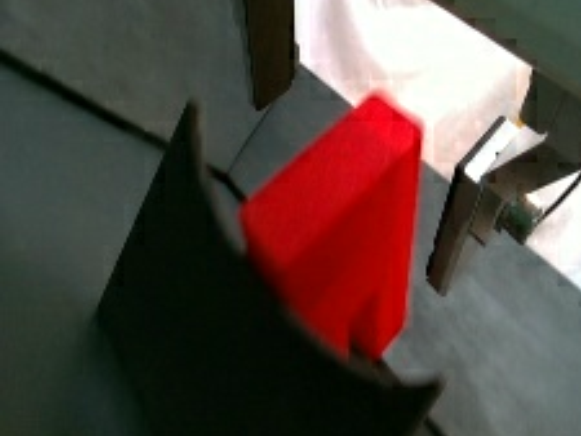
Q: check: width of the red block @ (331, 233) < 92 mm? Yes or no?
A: Yes
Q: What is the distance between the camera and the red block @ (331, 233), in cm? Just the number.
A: 12.3
